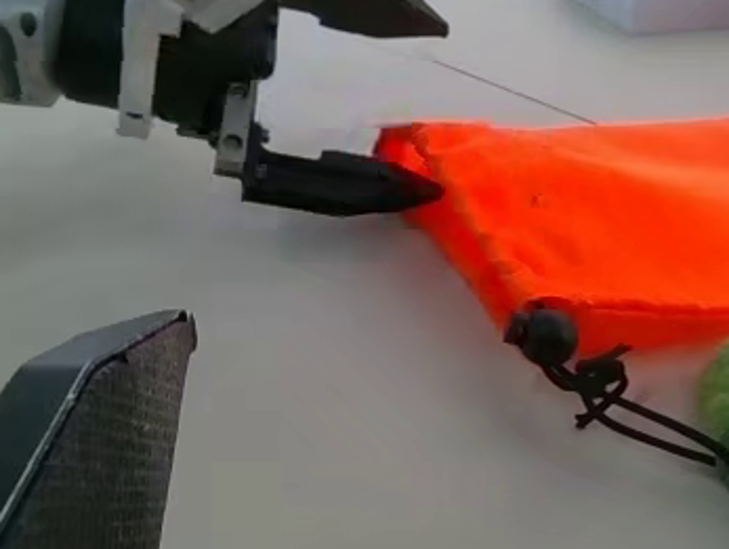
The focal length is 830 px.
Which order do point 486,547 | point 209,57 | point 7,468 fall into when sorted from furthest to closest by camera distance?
point 209,57 > point 486,547 > point 7,468

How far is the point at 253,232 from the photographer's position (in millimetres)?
316

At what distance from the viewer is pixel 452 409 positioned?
9.43 inches

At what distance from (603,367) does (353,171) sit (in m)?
0.12

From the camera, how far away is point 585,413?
0.23m

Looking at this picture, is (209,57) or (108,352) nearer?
(108,352)

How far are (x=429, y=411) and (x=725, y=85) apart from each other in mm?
304

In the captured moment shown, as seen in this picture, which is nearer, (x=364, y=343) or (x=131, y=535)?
(x=131, y=535)

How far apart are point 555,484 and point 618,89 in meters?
0.28

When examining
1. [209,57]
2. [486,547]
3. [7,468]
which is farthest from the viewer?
[209,57]

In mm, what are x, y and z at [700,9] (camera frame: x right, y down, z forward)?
(211, -166, 515)

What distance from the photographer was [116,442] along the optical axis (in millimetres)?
78

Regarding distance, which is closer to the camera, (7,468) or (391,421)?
(7,468)

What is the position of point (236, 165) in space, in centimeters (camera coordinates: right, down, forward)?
(-4.3, -3.7, 28.7)

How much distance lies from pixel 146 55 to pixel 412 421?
14.0 cm

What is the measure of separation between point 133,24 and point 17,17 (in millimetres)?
37

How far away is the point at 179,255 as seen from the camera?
11.95 inches

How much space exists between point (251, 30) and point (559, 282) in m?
0.13

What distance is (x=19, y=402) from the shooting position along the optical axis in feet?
0.23

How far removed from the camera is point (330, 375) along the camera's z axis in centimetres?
25.4

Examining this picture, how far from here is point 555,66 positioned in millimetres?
467

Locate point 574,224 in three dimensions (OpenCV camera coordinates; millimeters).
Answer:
(74, -18, 289)

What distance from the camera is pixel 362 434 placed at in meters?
0.23
